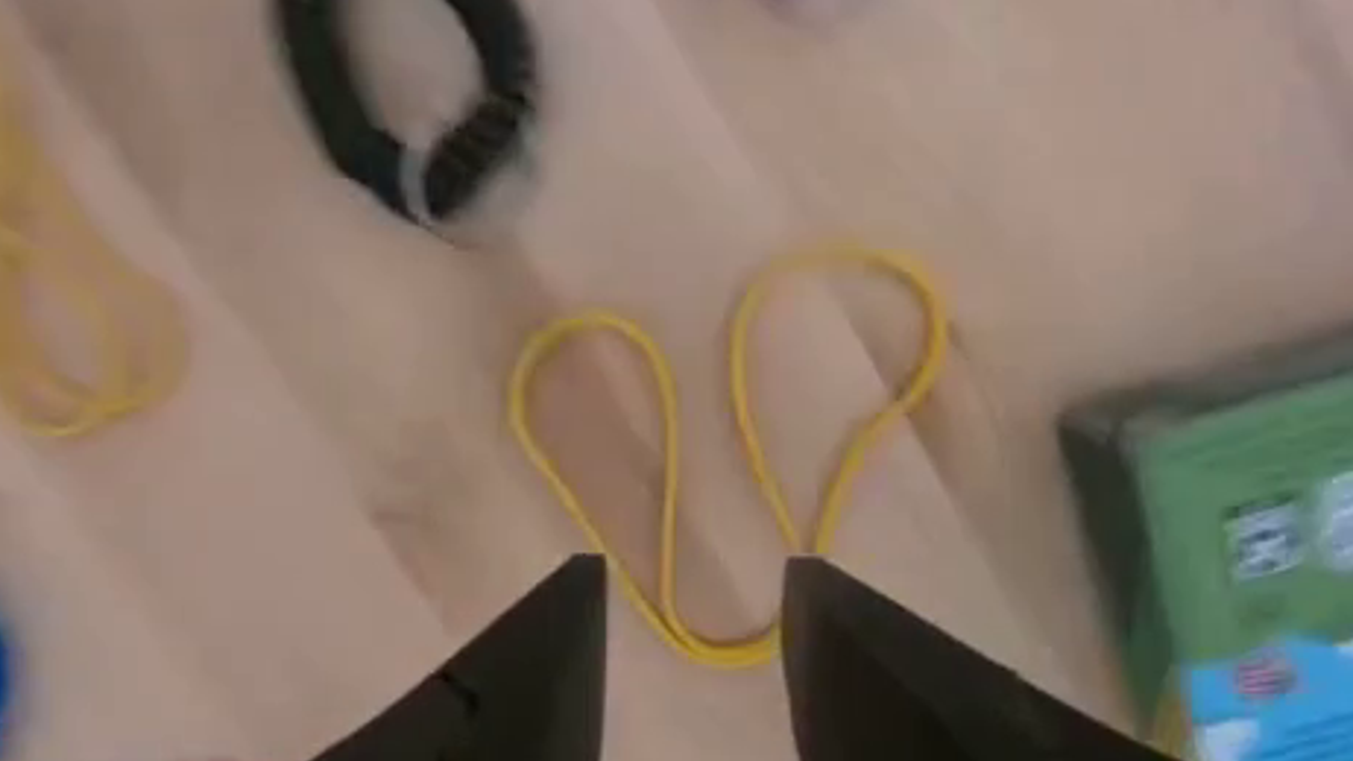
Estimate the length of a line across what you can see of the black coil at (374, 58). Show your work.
Physical span ≈ 4.0 cm
Endpoints: (288, 58), (534, 58)
Span in the image = 534 - 288 = 246 px
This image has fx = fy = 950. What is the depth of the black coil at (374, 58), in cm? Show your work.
Depth = focal length · physical span / span in the image = 950 · 4.0 / 246 = 15.4 cm
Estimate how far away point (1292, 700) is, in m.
0.148
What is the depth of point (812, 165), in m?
0.162
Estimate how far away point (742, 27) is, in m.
0.159
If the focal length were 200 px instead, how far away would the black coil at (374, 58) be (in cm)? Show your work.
Depth = focal length · physical span / span in the image = 200 · 4.0 / 246 = 3.3 cm
